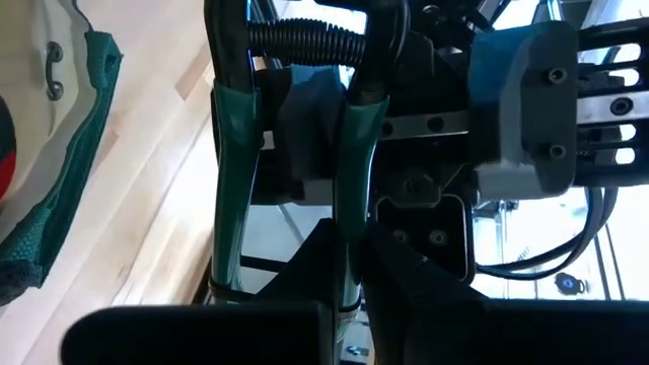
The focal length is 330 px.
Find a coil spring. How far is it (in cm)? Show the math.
Pixel: (307, 42)
Opposite edges: (249, 41), (364, 43)
Size in pixels = √((364 - 249)² + (43 - 41)²) = 115 px
Actual size ≈ 2.8 cm
Depth = focal length · actual size / size in pixels = 330 · 2.8 / 115 = 8.0 cm
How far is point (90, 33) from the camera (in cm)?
15.5
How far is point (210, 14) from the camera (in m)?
0.079
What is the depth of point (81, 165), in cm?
16.2
